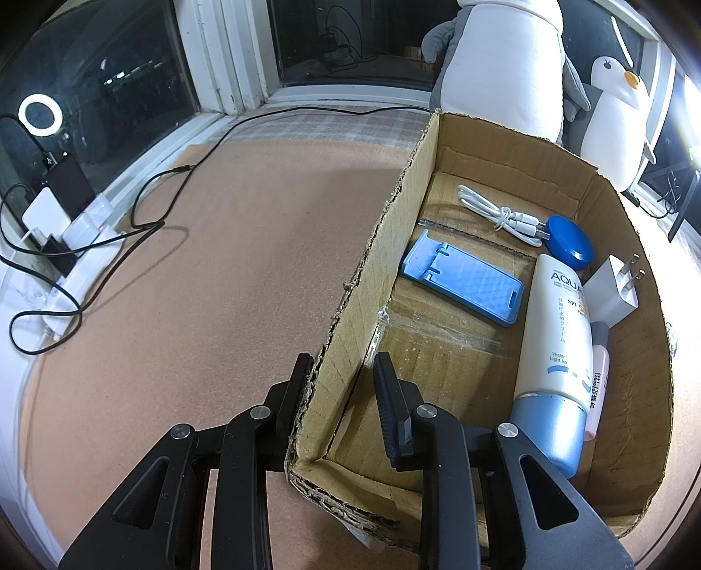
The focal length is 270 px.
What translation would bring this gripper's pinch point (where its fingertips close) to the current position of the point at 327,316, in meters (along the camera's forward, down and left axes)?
(0.023, -0.020, 0.011)

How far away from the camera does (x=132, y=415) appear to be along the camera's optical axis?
0.119 metres

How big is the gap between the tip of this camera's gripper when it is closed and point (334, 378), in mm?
42

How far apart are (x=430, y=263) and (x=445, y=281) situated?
1.7 cm

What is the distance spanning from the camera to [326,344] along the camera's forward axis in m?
0.076

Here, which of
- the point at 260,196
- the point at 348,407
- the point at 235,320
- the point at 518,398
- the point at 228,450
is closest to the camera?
the point at 228,450

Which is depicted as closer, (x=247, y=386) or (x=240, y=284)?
(x=247, y=386)

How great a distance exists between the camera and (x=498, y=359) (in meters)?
0.126

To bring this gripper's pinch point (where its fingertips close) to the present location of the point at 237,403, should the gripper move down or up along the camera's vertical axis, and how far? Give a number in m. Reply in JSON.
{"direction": "down", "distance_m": 0.025}

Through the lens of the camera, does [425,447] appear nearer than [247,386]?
Yes

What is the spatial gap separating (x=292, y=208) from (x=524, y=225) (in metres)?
0.179

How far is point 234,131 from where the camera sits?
1.084 feet

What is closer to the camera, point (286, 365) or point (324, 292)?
point (286, 365)

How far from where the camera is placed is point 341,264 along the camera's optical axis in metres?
0.173

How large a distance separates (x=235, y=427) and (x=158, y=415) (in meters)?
0.103

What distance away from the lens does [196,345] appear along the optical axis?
0.478 feet

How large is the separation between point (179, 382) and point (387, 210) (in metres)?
0.149

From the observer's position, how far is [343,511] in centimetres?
5.0

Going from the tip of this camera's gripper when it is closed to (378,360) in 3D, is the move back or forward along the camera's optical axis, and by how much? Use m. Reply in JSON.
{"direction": "back", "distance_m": 0.020}

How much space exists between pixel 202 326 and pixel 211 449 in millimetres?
107

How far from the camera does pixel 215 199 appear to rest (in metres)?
0.226

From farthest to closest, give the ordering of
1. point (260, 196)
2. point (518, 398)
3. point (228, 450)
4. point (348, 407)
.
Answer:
point (260, 196) → point (348, 407) → point (518, 398) → point (228, 450)

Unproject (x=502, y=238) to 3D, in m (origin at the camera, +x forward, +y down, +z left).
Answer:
(0.171, -0.038, -0.114)

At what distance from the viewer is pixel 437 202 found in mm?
193

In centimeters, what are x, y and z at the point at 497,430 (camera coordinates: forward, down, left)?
(6.5, 4.2, -4.6)

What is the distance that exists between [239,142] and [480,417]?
0.381m

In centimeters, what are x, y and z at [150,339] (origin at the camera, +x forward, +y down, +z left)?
(14.9, 3.3, 13.6)
